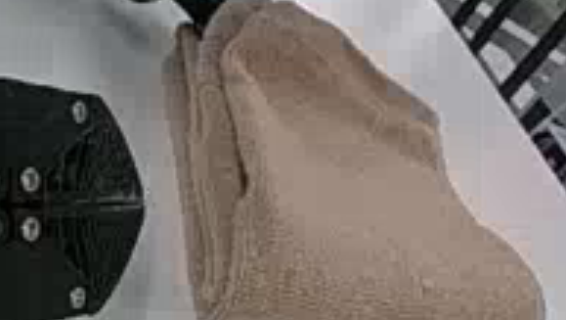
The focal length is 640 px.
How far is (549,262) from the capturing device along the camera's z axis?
474 mm

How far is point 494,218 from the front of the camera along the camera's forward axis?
0.49 m

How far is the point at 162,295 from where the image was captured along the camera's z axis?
26.5 centimetres

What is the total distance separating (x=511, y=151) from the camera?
62.1 centimetres

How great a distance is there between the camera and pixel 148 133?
348 millimetres

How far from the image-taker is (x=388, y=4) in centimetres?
78.3

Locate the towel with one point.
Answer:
(356, 215)

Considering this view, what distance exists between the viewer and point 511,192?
0.54m

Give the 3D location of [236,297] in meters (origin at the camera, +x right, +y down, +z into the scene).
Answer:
(-0.018, 0.054, 0.247)

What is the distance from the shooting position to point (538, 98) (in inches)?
107.16

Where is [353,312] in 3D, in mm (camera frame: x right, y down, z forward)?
(31, 66, 269)
